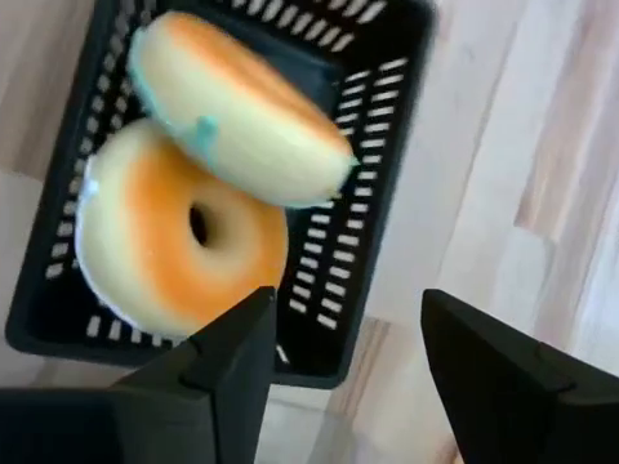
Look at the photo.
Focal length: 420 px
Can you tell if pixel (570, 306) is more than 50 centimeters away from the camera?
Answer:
No.
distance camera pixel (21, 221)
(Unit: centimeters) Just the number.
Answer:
16
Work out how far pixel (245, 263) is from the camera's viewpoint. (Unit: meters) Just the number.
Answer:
0.15
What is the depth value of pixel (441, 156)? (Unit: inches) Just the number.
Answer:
9
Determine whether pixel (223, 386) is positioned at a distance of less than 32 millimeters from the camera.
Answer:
No.
